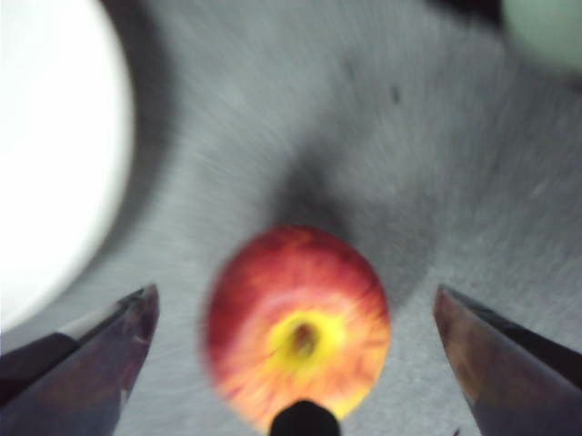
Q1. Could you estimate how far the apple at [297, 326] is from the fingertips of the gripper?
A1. About 0.012 meters

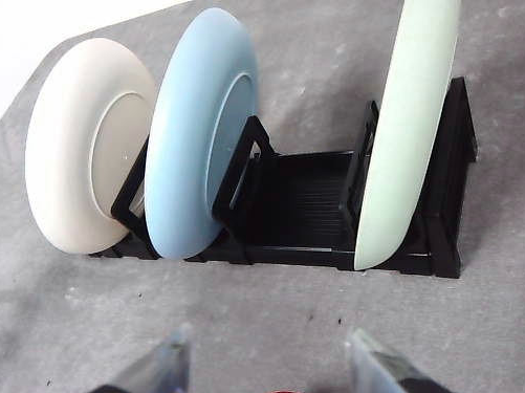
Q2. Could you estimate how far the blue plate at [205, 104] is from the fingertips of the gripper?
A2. About 0.219 meters

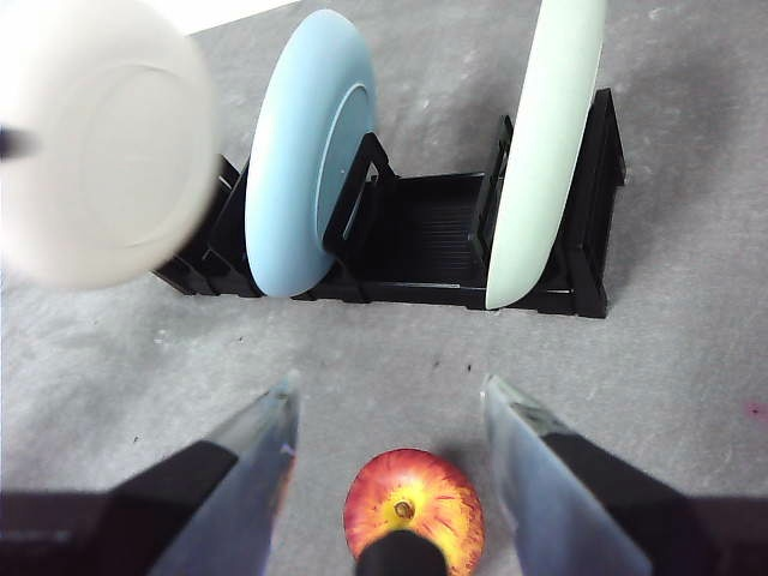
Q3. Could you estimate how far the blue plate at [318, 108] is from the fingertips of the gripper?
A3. About 0.222 meters

